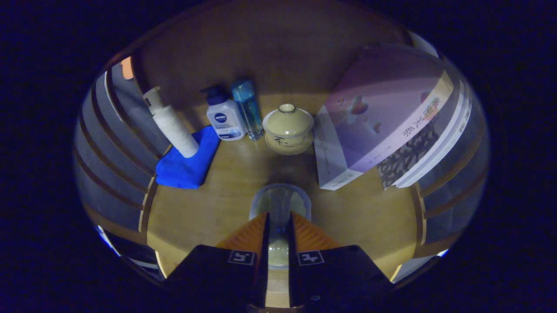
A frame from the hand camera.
What's the straight distance from the books at (382,130) over to the wooden countertop at (209,208) in meters? Format: JSON
Answer:
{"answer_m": 0.260}
Distance of the surface at (233,184) relative to the surface at (315,255) in meters? Format: JSON
Answer:
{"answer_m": 0.186}
How long would a straight line from the surface at (372,97) to the surface at (352,206) be in meters? Format: JSON
Answer:
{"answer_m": 0.169}
Depth-wise, the books at (382,130) or the surface at (397,174): which comes first? Format: JSON
Answer:
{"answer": "books at (382,130)"}
Between the wooden countertop at (209,208) and the surface at (224,165), which is nearer the lens? Format: JSON
Answer:
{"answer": "wooden countertop at (209,208)"}
Estimate how far from the lens the surface at (372,97) is. Measure in meters. Format: JSON
Answer:
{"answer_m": 0.115}
Kindly provide the distance between the surface at (224,165) and the surface at (374,222). Measure in meters. Format: JSON
Answer:
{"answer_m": 0.276}
Is the surface at (233,184) at a shallower depth than the surface at (374,222)? Format: JSON
Answer:
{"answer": false}
